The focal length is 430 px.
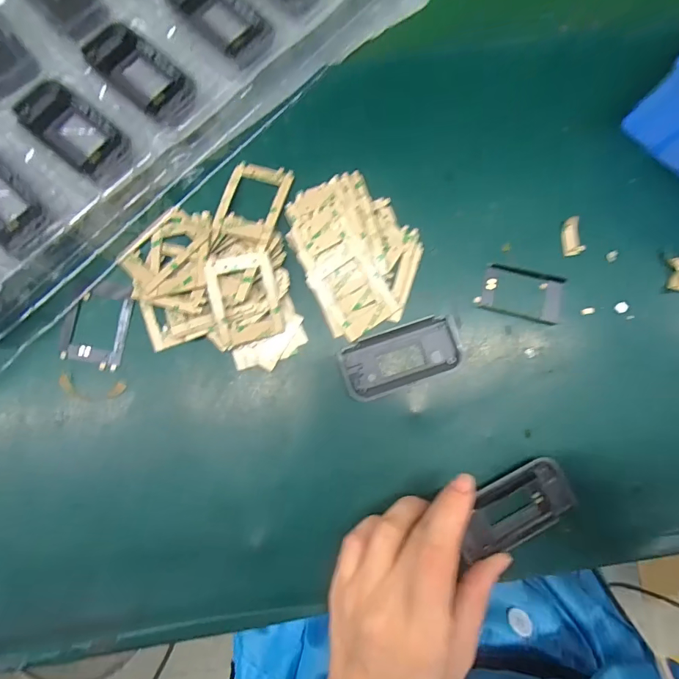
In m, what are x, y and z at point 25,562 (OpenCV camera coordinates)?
(-0.193, 0.137, 0.264)

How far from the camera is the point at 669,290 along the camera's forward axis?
290 mm

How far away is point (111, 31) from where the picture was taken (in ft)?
0.898

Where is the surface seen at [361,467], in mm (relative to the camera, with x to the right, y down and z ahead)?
(15, 84, 281)

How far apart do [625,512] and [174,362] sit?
304 mm

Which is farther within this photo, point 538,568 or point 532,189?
point 532,189

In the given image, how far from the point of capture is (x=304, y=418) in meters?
0.276

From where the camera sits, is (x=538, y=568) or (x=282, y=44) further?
(x=282, y=44)

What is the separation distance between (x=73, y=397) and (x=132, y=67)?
0.212m

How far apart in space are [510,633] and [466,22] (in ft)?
1.511

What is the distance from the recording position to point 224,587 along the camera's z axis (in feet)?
0.848

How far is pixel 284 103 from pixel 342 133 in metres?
0.045

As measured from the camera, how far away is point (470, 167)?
0.959 feet

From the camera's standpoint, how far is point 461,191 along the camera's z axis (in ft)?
0.956

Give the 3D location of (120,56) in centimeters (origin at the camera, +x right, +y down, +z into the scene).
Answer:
(-13.8, -17.9, 27.1)

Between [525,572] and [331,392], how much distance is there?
156 millimetres

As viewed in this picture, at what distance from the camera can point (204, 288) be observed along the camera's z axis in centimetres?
26.3

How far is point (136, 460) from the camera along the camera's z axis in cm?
26.7

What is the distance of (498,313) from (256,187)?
0.182 meters

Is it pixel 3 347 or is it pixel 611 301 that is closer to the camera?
pixel 3 347

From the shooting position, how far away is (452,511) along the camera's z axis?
0.213 m
